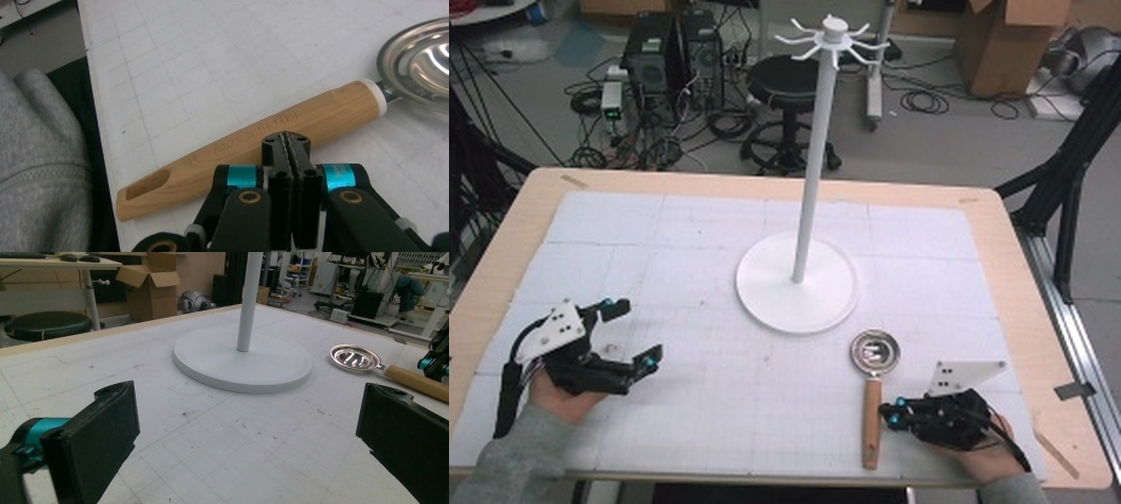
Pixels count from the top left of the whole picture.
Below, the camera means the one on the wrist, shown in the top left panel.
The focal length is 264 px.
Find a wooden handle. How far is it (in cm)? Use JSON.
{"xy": [255, 145], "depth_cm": 10.1}
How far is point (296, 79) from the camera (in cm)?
14.4
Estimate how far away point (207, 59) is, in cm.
16.9
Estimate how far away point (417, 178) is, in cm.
10.3
